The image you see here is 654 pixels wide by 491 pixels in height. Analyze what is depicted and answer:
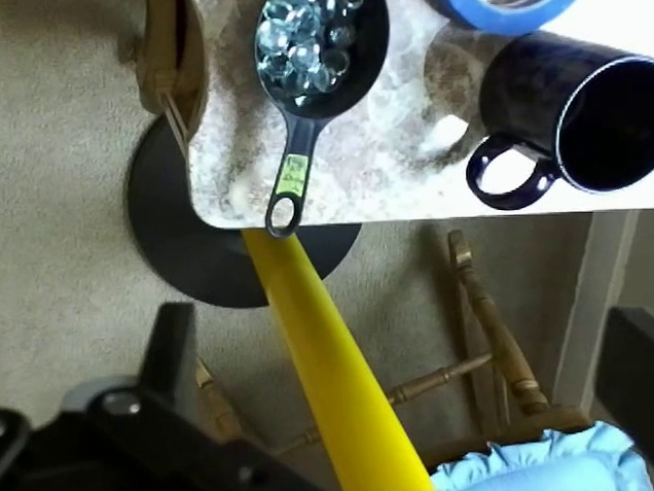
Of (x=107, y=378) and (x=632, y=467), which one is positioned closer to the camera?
(x=632, y=467)

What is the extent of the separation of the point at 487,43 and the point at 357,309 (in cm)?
75.6

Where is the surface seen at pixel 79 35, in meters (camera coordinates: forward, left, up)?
(0.952, 0.320, 0.272)

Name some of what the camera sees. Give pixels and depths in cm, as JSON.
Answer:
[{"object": "small black scoop", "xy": [299, 148], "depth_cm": 46.2}, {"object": "dark blue mug", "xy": [531, 82], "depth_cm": 47.0}, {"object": "yellow post", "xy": [336, 362], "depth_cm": 68.1}, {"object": "light blue cushion", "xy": [547, 469], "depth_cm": 84.1}]

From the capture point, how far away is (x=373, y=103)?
506 mm

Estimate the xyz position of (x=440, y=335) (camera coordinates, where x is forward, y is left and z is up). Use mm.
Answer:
(1295, -189, -151)

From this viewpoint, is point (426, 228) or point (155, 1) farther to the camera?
point (426, 228)

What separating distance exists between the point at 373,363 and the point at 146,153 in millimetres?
526

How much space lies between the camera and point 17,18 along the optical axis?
0.92 m

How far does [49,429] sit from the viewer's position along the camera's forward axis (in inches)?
4.45

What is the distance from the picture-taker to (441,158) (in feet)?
1.76

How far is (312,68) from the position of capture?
0.47m

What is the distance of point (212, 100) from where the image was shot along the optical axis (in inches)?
18.63

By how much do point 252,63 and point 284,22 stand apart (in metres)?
0.04

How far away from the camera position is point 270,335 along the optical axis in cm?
122.8

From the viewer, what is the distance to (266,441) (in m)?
1.31

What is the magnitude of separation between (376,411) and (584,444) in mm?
337
